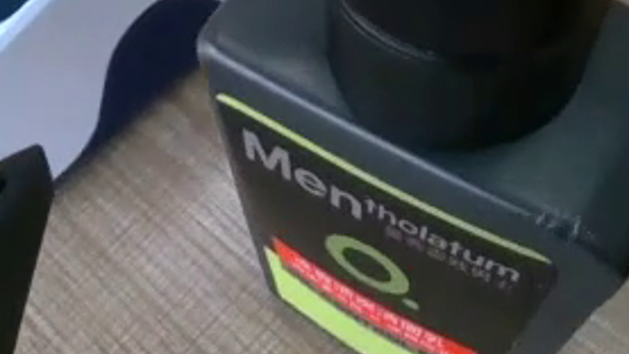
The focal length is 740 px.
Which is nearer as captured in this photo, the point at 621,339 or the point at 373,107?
the point at 373,107

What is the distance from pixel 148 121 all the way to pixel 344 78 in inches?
5.33

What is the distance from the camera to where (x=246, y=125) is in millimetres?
98

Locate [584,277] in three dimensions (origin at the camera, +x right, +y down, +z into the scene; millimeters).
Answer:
(31, 12, 87)

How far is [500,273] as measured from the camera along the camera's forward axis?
9.6 cm

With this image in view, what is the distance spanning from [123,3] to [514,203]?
0.391 ft

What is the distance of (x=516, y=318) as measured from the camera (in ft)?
0.342

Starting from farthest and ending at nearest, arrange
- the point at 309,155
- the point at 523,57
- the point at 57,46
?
the point at 57,46
the point at 309,155
the point at 523,57

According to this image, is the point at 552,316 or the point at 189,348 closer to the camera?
the point at 552,316

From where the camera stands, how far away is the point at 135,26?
179 millimetres

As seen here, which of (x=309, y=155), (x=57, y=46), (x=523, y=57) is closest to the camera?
(x=523, y=57)

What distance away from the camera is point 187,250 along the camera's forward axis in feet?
0.625

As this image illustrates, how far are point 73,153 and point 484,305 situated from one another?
12.2 cm

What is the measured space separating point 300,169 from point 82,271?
0.109m

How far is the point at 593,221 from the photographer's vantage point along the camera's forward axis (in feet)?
0.272

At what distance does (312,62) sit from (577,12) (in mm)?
32

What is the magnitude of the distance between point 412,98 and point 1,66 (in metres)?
0.110

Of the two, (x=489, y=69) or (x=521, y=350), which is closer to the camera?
(x=489, y=69)

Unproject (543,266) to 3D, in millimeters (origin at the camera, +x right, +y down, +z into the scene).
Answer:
(27, 11, 89)

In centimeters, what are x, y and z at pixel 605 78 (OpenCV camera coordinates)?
(3.4, -1.2, 9.0)

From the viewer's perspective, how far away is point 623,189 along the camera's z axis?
8.5cm

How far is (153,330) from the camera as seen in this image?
0.592 feet

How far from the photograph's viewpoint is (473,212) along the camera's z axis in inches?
3.44
